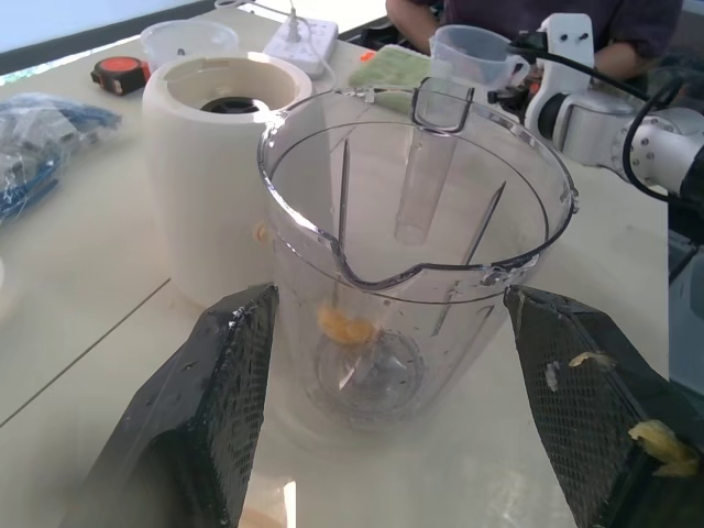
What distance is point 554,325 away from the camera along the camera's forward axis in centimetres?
7.8

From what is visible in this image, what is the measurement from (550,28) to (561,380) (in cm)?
41.1

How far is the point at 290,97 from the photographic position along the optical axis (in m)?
0.273

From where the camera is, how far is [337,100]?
213mm

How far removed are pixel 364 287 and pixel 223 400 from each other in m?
0.079

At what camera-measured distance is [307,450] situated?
26.7cm

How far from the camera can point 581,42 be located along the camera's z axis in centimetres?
38.5

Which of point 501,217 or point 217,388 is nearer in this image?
point 217,388

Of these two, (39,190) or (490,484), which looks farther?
(39,190)

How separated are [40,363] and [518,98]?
46.2cm

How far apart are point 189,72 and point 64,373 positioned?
21.4 centimetres

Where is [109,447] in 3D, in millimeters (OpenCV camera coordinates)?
(-32, 24, 57)

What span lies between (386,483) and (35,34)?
2.687 ft

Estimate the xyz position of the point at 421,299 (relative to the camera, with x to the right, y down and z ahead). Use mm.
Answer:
(23, 11, 142)

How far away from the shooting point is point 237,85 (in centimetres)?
29.4

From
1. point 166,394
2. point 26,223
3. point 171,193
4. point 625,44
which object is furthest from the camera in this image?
point 625,44

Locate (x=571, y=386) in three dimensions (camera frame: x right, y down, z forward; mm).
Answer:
(37, 20, 72)

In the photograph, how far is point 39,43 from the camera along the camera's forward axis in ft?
2.210

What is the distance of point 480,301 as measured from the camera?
0.148 meters

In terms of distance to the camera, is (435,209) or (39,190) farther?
(39,190)

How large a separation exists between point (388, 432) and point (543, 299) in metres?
0.221

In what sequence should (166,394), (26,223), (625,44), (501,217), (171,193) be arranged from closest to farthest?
(166,394) → (501,217) → (171,193) → (26,223) → (625,44)

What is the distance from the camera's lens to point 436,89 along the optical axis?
0.221 meters
